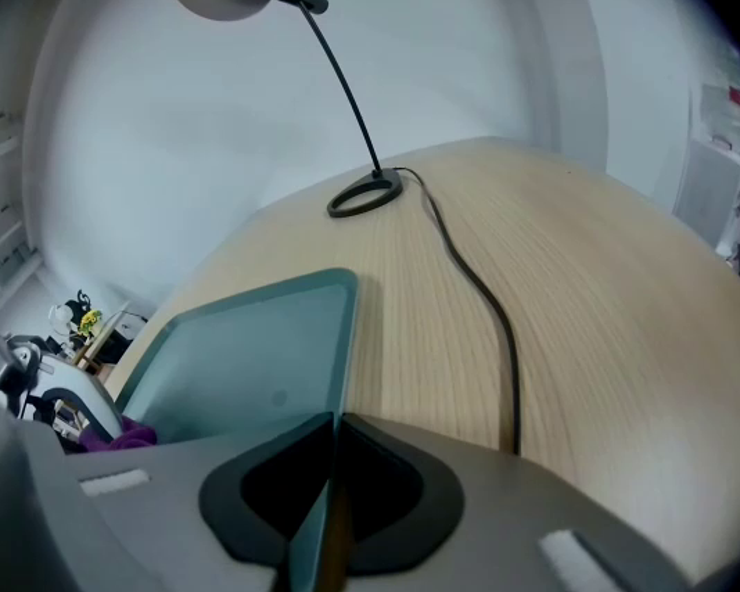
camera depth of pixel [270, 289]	20.6 cm
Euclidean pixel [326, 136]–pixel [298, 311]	68.4 cm
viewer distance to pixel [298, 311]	17.4 cm
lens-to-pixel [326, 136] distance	59.3 cm
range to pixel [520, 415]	7.3 cm
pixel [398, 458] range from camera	5.9 cm
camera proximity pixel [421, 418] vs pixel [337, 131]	Pixel [421, 418]
